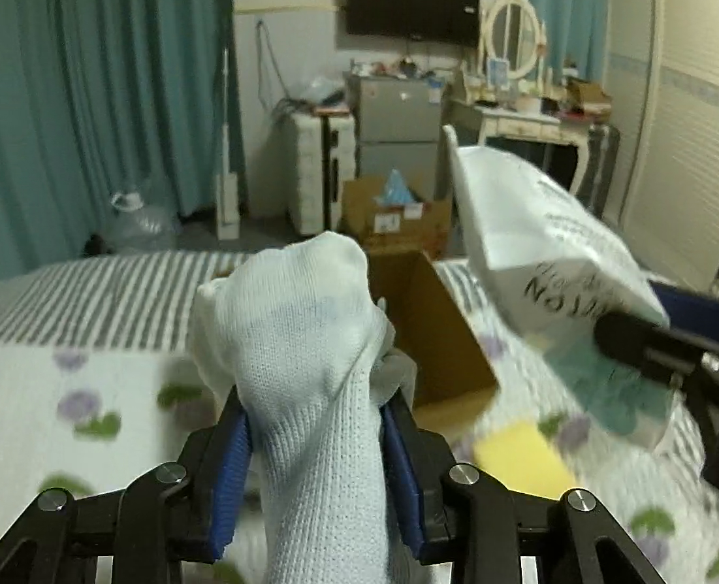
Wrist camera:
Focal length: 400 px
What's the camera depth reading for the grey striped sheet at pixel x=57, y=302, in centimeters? about 42.9 cm
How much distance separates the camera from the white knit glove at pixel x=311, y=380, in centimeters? about 10.1 cm
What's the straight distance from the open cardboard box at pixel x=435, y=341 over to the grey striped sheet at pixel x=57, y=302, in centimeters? about 48.0 cm
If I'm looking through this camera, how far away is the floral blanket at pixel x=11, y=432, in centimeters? about 24.3 cm
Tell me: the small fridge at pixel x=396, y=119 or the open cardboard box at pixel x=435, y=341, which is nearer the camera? the open cardboard box
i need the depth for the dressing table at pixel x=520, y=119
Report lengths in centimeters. about 172.2 cm
